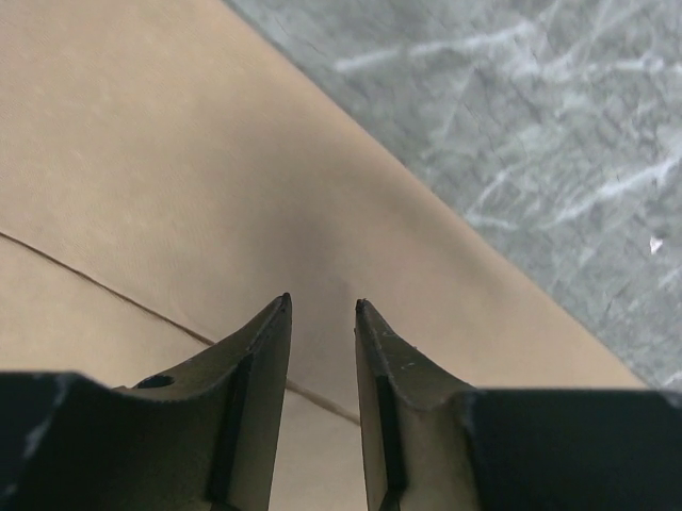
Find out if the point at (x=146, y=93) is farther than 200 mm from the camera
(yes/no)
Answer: no
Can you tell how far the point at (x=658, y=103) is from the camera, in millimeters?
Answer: 194
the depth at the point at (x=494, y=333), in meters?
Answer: 0.209
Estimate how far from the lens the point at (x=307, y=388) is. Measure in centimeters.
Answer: 18.7
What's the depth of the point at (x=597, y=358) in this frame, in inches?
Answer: 9.3
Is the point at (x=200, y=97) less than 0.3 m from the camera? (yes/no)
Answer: yes
